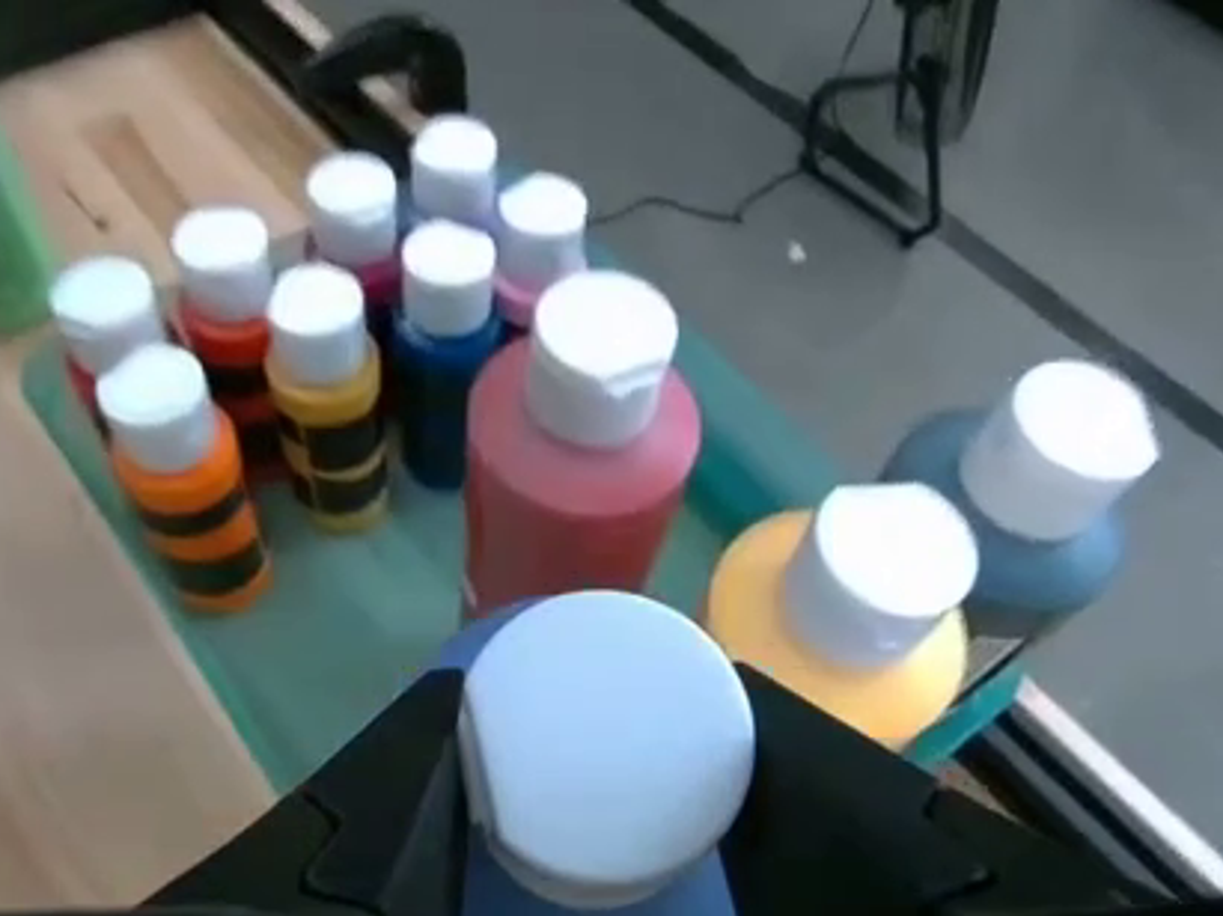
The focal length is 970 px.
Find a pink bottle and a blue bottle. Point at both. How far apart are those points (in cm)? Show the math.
Pink bottle: pixel (584, 414), depth ≈ 18.2 cm
Blue bottle: pixel (1034, 462), depth ≈ 17.4 cm
Gap across the image ≈ 8.1 cm
Depth gap = 18.2 − 17.4 = 0.8 cm
Straight-line distance = √(gap across the image² + depth gap²) = √(8.1² + 0.8²) = 8.1 cm
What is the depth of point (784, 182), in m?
1.74
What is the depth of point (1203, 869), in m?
0.28
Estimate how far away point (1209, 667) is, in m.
1.28
